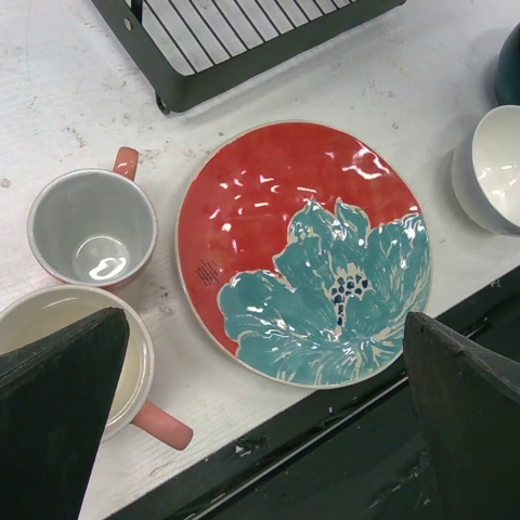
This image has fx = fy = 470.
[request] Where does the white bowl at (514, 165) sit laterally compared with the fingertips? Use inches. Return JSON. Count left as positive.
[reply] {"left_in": -8.9}
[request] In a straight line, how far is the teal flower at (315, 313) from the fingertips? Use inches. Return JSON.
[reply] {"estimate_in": 8.9}
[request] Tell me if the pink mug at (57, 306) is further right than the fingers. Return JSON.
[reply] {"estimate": false}
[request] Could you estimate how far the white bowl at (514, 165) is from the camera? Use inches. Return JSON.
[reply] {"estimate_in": 17.6}
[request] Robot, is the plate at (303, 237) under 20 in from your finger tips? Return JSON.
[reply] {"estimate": true}
